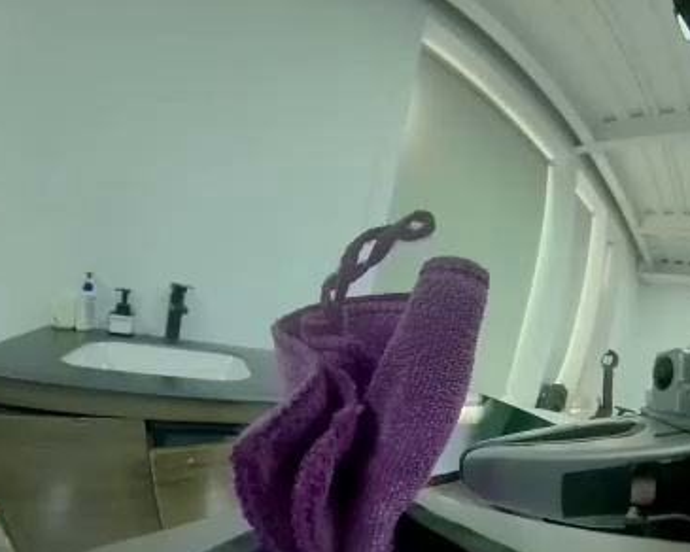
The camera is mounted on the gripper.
Measured from the camera, the cloth at <365, 450> is 7.0 cm away.
The z-distance from the camera to the point at <431, 464> is 6.6 cm.
Out of the point at <435, 127> and the point at <547, 261>, closest to the camera is the point at <435, 127>.
The distance between the camera and the point at <112, 522> comes out to 36.7 cm.
The distance from the camera to the point at <244, 303> is 99.9 cm.
The depth of the point at <477, 278> is 8.0 cm.
From the look of it, the point at <278, 273> is 106.2 cm from the camera.
